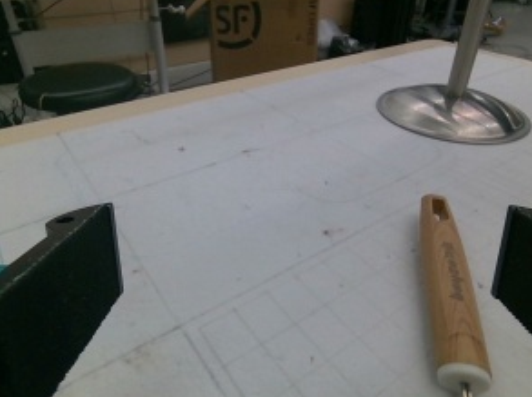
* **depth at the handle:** 0.166 m
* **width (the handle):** 0.021 m
